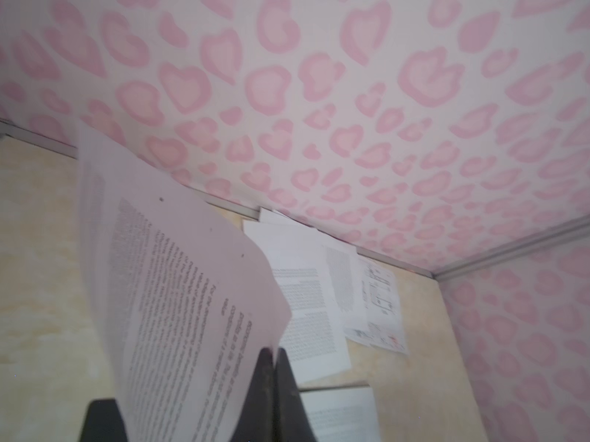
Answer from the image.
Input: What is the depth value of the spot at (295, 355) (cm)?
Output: Around 46.0 cm
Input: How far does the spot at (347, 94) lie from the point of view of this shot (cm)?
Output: Around 37.9 cm
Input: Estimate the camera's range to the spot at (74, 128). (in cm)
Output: Around 38.3 cm
